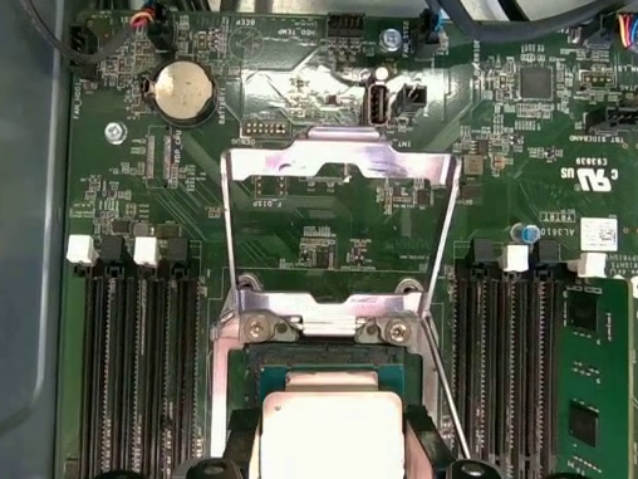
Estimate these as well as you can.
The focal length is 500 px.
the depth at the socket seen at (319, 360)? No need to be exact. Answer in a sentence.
The socket seen at (319, 360) lies at roughly 159 mm from the camera.

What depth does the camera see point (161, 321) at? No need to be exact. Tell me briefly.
From the lens, point (161, 321) is about 165 mm away.

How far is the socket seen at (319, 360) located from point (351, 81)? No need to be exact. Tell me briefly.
Straight-line distance, the socket seen at (319, 360) to point (351, 81): 95 mm.

